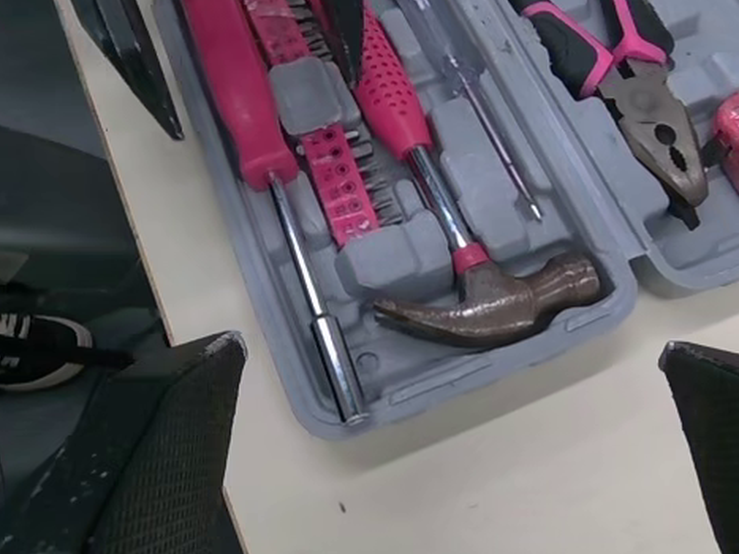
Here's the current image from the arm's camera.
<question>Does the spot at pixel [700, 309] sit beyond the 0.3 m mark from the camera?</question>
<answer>No</answer>
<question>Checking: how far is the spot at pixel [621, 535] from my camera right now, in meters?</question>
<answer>It's about 0.190 m away.</answer>
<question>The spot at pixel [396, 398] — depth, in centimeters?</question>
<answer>About 19.1 cm from the camera.</answer>
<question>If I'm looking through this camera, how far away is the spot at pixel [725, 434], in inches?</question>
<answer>I'd estimate 3.1 in.</answer>
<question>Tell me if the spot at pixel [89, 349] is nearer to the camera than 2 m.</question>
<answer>Yes</answer>
